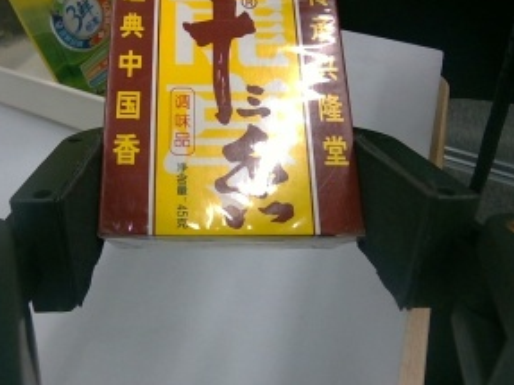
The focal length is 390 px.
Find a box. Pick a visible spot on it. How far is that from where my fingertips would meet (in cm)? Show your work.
Where the fingertips would meet: at (219, 156), depth ≈ 10.8 cm
Box: at (230, 160), depth ≈ 8.1 cm
Ahead = object depth - fingertip depth = 8.1 - 10.8 = -2.7 cm
Right of the fingertips ≈ 0.1 cm
Down from the fingertips ≈ 0.2 cm
Distance = √(ahead² + right² + down²) = √((-2.7)² + 0.1² + 0.2²) = 2.7 cm
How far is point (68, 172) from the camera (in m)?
0.071
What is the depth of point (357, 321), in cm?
19.9
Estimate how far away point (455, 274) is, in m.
0.067
